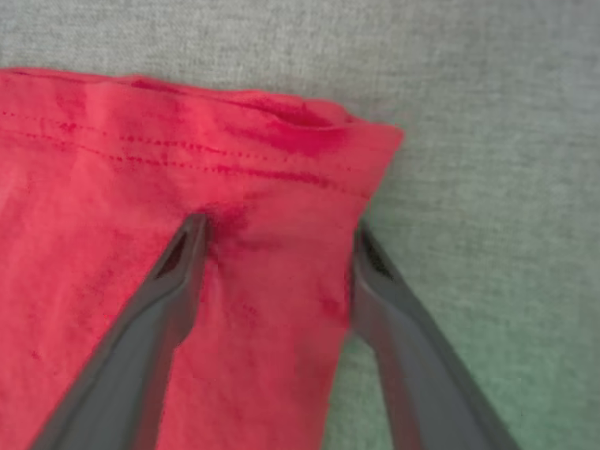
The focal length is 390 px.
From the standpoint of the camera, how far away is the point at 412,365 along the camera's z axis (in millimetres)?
71

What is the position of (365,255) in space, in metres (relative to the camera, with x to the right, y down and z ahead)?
(0.015, 0.007, 0.094)

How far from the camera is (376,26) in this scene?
101mm

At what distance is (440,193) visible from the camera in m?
0.098

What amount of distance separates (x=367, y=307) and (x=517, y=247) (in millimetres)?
40

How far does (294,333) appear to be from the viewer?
106mm

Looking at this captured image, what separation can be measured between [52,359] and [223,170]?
0.080 metres

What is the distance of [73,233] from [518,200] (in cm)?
12.1

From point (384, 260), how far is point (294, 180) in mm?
31

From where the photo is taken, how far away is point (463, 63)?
0.096m

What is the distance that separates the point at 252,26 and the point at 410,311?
86mm

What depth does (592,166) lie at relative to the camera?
0.093 meters

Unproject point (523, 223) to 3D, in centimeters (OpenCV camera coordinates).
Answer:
(5.2, 0.0, 9.5)

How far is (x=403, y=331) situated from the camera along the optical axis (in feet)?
0.247

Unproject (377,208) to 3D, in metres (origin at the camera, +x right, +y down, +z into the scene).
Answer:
(0.020, -0.004, 0.100)

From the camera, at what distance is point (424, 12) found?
98 millimetres

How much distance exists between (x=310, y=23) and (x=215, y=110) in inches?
1.39

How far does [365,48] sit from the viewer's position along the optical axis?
102mm
